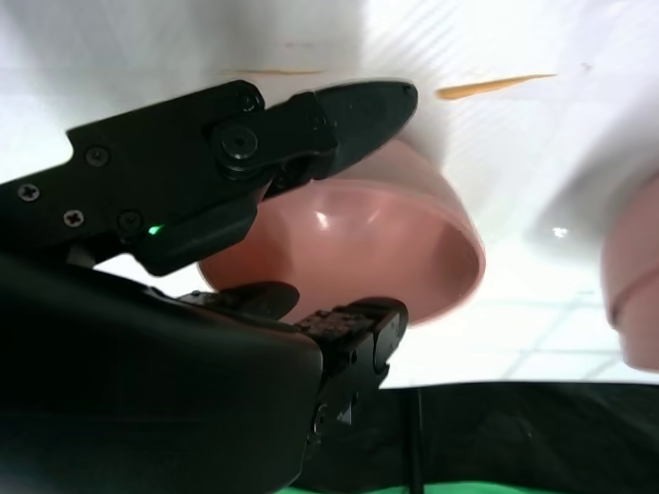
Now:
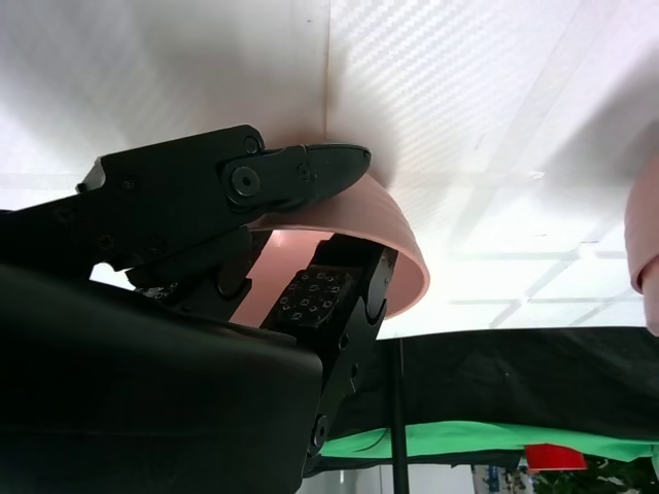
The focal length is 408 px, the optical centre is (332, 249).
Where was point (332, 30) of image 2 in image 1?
hidden
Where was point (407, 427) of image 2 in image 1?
[425, 486]
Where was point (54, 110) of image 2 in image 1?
hidden
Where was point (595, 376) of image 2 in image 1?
[624, 441]
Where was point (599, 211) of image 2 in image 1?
[589, 263]
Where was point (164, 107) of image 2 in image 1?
hidden
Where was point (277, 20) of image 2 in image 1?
hidden
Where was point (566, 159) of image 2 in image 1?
[550, 216]
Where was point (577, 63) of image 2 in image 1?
[544, 143]
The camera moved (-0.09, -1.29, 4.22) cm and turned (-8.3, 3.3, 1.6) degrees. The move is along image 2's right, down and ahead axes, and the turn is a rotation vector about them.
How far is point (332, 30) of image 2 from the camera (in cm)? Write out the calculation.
Match in image 1: hidden, so can't triangulate
Depth: about 13.2 cm
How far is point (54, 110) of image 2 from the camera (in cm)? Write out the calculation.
Match in image 1: hidden, so can't triangulate
Depth: about 15.7 cm
